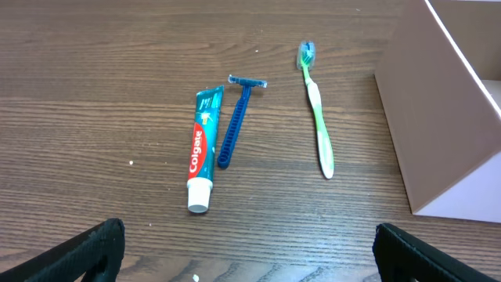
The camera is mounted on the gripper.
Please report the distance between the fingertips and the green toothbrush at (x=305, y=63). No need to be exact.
Roughly 10 inches.
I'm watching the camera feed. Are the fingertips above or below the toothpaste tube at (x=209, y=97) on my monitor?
In the picture, the fingertips are below the toothpaste tube at (x=209, y=97).
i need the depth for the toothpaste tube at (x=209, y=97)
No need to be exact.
The toothpaste tube sits about 11 inches away.
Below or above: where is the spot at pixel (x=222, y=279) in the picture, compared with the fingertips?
The spot at pixel (x=222, y=279) appears below the fingertips in the picture.
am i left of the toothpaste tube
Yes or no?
no
